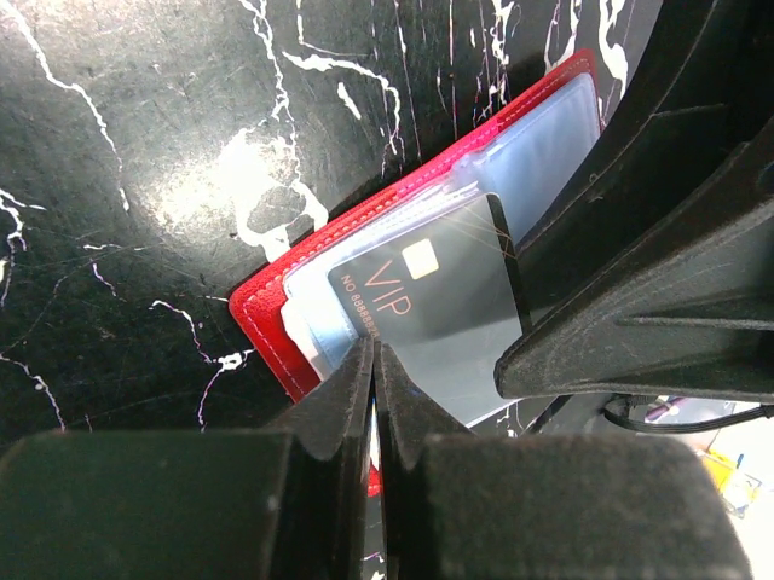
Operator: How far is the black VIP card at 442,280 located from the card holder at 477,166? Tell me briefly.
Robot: About 0.037 m, straight-line.
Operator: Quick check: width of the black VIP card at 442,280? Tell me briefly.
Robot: Close to 0.035 m.
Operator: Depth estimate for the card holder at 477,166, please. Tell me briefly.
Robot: About 0.145 m from the camera.
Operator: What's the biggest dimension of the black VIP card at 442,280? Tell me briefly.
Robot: 0.057 m, roughly.
